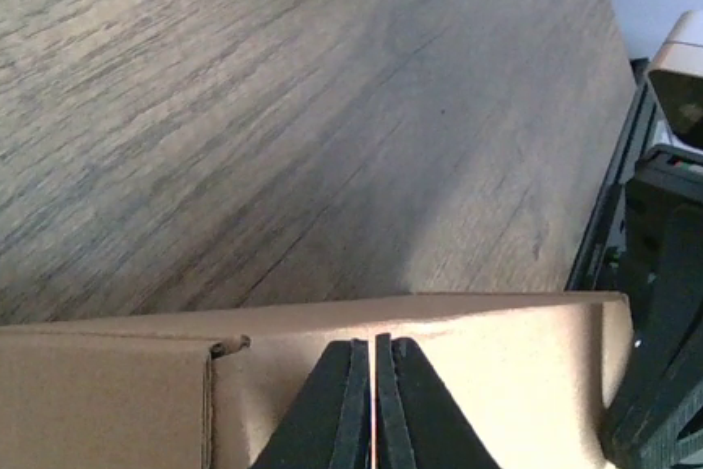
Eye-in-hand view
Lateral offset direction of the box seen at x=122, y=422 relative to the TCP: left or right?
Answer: Left.
